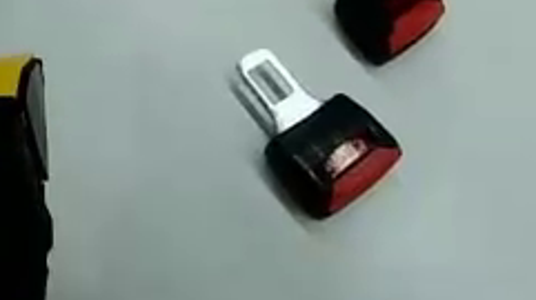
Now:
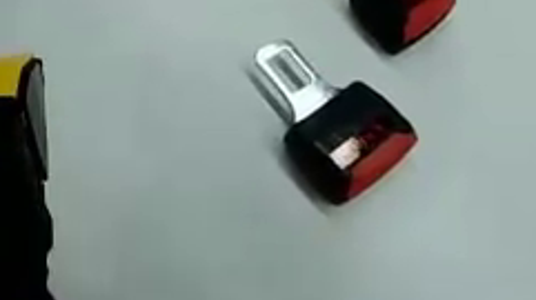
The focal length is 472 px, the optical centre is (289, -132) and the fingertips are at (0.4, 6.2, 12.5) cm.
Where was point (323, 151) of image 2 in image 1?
[303, 164]
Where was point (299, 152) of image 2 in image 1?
[280, 165]
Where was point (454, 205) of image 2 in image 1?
[441, 218]
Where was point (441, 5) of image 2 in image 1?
[428, 15]
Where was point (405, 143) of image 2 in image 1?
[389, 157]
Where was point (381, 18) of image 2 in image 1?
[366, 29]
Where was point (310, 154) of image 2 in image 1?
[290, 167]
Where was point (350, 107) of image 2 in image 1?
[332, 120]
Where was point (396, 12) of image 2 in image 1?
[382, 22]
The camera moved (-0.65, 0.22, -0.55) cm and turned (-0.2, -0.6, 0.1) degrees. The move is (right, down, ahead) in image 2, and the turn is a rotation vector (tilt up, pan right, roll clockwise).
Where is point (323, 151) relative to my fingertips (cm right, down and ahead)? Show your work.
Match in image 1: (303, 164)
Lens distortion: too large to triangulate
Depth ≈ 18.4 cm
Right of the camera ≈ 1.5 cm
Down from the camera ≈ 12.7 cm
From the fingertips = (right, down, depth) − fingertips = (1.5, 12.7, 18.4) − (0.4, 6.2, 12.5) = (1.1, 6.5, 5.9) cm
Is that point where the fingertips would close? no
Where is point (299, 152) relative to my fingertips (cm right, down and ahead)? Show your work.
Match in image 1: (280, 165)
Lens distortion: too large to triangulate
Depth ≈ 19.4 cm
Right of the camera ≈ 0.4 cm
Down from the camera ≈ 13.5 cm
From the fingertips = (right, down, depth) − fingertips = (0.4, 13.5, 19.4) − (0.4, 6.2, 12.5) = (0.0, 7.3, 6.9) cm
Is that point where the fingertips would close? no
